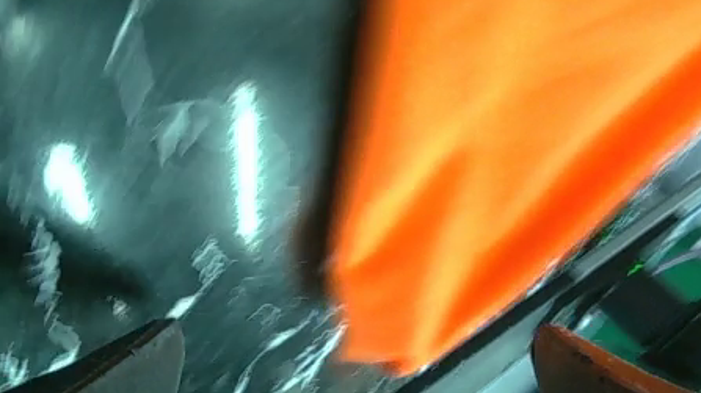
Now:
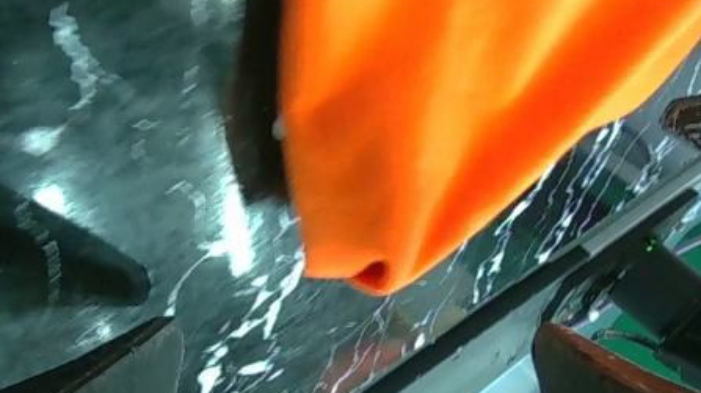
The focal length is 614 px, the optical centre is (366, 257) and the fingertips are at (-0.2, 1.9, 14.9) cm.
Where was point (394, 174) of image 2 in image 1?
[412, 303]
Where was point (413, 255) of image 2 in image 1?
[425, 350]
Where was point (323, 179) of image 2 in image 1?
[361, 307]
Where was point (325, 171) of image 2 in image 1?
[362, 303]
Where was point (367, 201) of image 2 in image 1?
[392, 320]
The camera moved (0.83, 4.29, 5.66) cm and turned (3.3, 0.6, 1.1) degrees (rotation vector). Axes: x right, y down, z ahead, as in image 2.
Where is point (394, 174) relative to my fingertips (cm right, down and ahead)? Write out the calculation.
In image 1: (412, 303)
Lens distortion: small
Corrected for the turn = (412, 303) rotated by (-3.3, -0.6, -1.1) degrees = (407, 338)
Shift in y = 338 - 174 = 164 px
Pixels from centre = 338 - 257 = 81 px
Depth = (focal length * move down - pixels from centre * move ahead) / shift = (614 * 4.29 - 81 * 5.66) / 164 = (2634.06 - 458.46) / 164 = 2175.6 / 164 = 13.3 cm
Right of the camera = (x - centre x) * depth / focal length = (394 - 366) * 13.3 / 614 = 0.6 cm
Down from the camera = (y - centre y) * depth / focal length = (174 - 257) * 13.3 / 614 = -1.8 cm
From the fingertips = (right, down, depth) - fingertips = (0.6, -1.8, 13.3) - (-0.2, 1.9, 14.9) = (0.8, -3.7, -1.6) cm
Is that point where the fingertips would close? no
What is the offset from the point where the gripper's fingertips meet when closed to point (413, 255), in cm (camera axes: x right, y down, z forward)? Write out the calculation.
In image 1: (425, 350)
Lens distortion: small
Corrected for the turn = (425, 350) rotated by (-3.3, -0.6, -1.1) degrees = (421, 385)
Shift in y = 385 - 255 = 130 px
Pixels from centre = 385 - 257 = 128 px
Depth = (focal length * move down - pixels from centre * move ahead) / shift = (614 * 4.29 - 128 * 5.66) / 130 = (2634.06 - 724.48) / 130 = 1909.58 / 130 = 14.7 cm
Right of the camera = (x - centre x) * depth / focal length = (413 - 366) * 14.7 / 614 = 1.1 cm
Down from the camera = (y - centre y) * depth / focal length = (255 - 257) * 14.7 / 614 = 0.0 cm
From the fingertips = (right, down, depth) - fingertips = (1.1, 0.0, 14.7) - (-0.2, 1.9, 14.9) = (1.3, -1.9, -0.2) cm
Is that point where the fingertips would close? maybe
